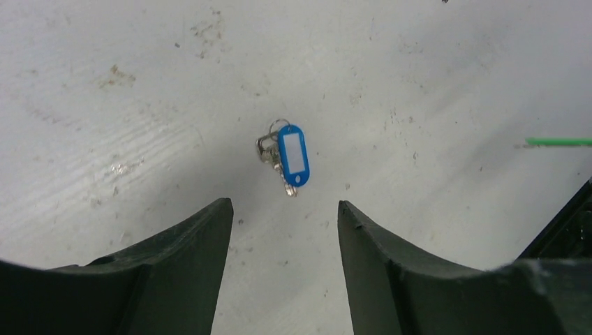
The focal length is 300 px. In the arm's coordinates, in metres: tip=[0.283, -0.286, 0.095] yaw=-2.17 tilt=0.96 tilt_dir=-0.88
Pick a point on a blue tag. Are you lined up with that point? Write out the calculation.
Blue tag: pixel (290, 136)
Spot straight below the gripper: (246, 195)
Error right in the image ≈ 0.033 m
Error up in the image ≈ 0.046 m
Image right, in the arm's axes = (cos(yaw), sin(yaw)) = (cos(-2.17), sin(-2.17)) = (-0.564, -0.826)
Image up, in the arm's axes = (-sin(yaw), cos(yaw)) = (0.826, -0.564)
Move = error right × image right + error up × image up = 0.033 × (-0.564, -0.826) + 0.046 × (0.826, -0.564) = (0.019, -0.053) m
Goal = tip + move = (0.283, -0.286) + (0.019, -0.053) = (0.302, -0.339) m
Distance to move = √(0.019² + (-0.053)²) = 0.056 m
Lined up (within 0.02 m)? 0.056 ≥ 0.02, so no
